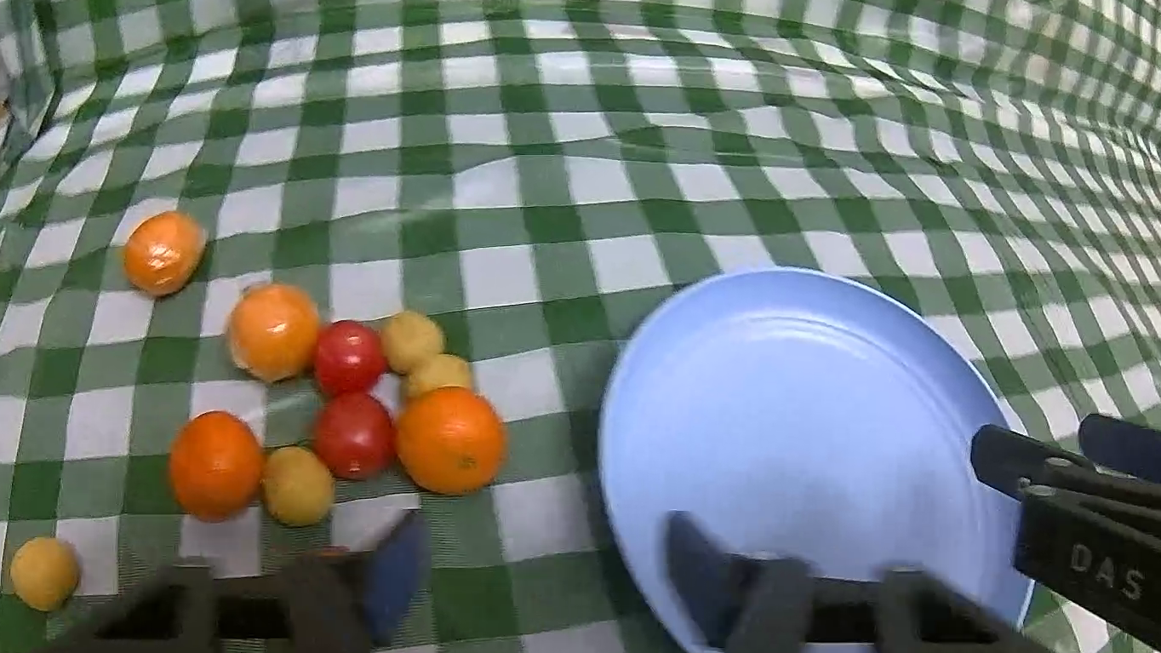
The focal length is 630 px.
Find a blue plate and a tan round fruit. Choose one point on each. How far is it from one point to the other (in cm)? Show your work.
Blue plate: pixel (792, 407), depth ≈ 25.1 cm
Tan round fruit: pixel (414, 338), depth ≈ 24.0 cm
Difference in the image plane ≈ 15.6 cm
Depth difference = 25.1 − 24.0 = 1.1 cm
Total distance = √(difference in the image plane² + depth difference²) = √(15.6² + 1.1²) = 15.6 cm
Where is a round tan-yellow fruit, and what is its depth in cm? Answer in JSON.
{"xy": [300, 492], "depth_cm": 19.5}
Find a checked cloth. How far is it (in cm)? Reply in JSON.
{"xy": [513, 73], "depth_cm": 36.3}
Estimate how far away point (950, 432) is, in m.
0.247
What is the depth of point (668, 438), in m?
0.234
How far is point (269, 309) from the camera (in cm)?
22.0
